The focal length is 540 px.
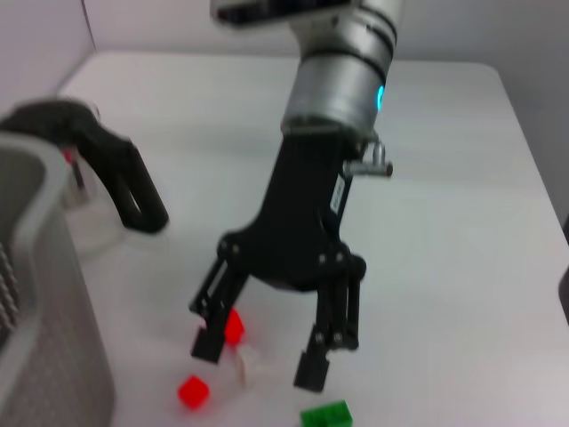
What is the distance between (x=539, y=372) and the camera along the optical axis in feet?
1.299

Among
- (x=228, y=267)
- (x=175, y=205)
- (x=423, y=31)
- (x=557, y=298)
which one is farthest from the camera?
(x=423, y=31)

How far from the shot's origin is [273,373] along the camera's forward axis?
0.396 metres

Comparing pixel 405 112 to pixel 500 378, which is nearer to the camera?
pixel 500 378

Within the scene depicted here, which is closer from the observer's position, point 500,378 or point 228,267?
point 228,267

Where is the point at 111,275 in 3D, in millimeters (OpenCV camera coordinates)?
(-146, 50, 474)

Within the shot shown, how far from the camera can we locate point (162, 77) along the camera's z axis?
2.492ft

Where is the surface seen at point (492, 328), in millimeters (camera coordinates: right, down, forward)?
(166, 87, 426)

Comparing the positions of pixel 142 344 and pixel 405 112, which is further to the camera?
pixel 405 112

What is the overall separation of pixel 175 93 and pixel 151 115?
0.195 feet

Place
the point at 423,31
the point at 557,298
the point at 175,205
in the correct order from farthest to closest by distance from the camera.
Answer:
the point at 423,31 → the point at 175,205 → the point at 557,298

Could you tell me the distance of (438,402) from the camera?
1.236 ft

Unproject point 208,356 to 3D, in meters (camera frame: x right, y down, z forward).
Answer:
(-0.041, 0.082, 0.320)

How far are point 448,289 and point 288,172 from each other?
20.9 centimetres

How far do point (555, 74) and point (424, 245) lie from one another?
479 mm

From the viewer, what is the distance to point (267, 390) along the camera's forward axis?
1.263 ft

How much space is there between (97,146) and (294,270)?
0.217 m

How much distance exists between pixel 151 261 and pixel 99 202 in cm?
10.2

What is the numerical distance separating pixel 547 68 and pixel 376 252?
50.4 cm

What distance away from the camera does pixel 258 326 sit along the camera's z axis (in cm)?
42.9

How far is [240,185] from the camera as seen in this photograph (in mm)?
570

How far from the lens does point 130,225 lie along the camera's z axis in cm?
48.0

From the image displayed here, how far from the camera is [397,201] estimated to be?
547 mm
